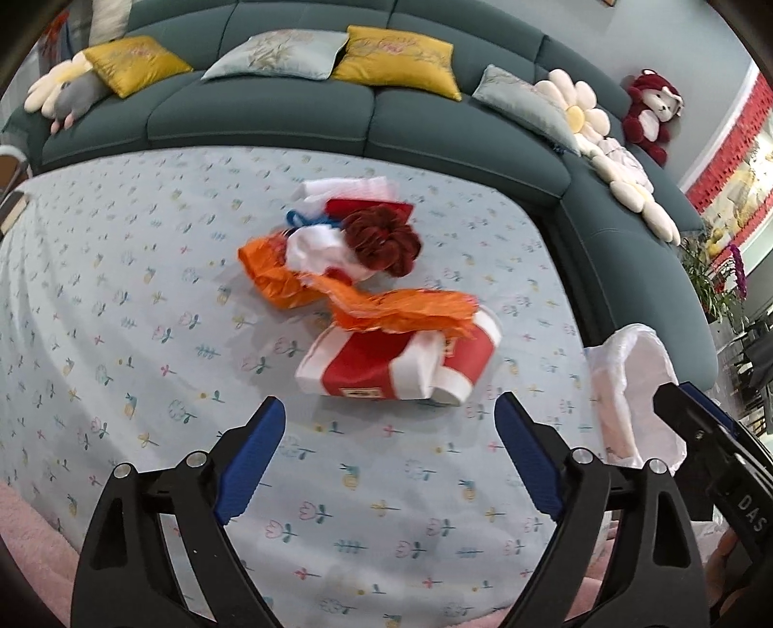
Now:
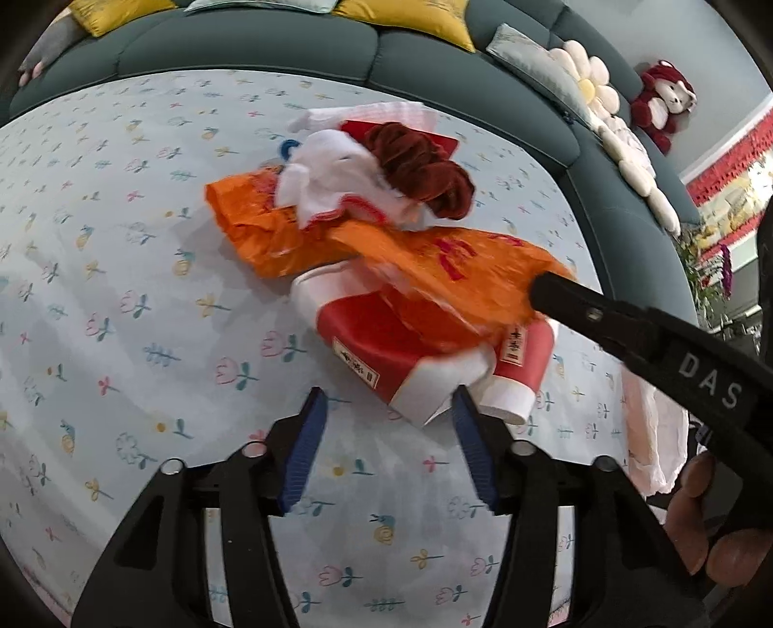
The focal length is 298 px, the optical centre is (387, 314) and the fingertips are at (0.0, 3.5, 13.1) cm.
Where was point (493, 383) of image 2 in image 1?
[435, 374]
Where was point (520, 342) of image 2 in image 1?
[451, 341]
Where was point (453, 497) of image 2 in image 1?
[408, 460]
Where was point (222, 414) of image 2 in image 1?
[246, 388]
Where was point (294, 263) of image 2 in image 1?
[298, 300]
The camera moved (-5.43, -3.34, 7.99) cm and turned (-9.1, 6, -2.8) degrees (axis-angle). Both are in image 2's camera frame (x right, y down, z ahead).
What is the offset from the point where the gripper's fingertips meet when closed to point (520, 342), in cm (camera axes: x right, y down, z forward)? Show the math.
In image 1: (451, 341)
Lens distortion: too large to triangulate
Depth by eye ≈ 16.9 cm
Right of the camera ≈ 8.1 cm
Down from the camera ≈ 1.8 cm
From the fingertips = (right, down, depth) - fingertips = (8.1, 1.8, 16.9) - (0.0, 3.5, 13.1) = (8.1, -1.7, 3.8) cm
Between the fingers? no
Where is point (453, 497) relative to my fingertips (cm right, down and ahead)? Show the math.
In image 1: (408, 460)
Lens distortion: too large to triangulate
Depth by eye ≈ 16.1 cm
Right of the camera ≈ 4.2 cm
Down from the camera ≈ 11.7 cm
From the fingertips = (right, down, depth) - fingertips = (4.2, 11.7, 16.1) - (0.0, 3.5, 13.1) = (4.2, 8.2, 3.0) cm
Between the fingers? no
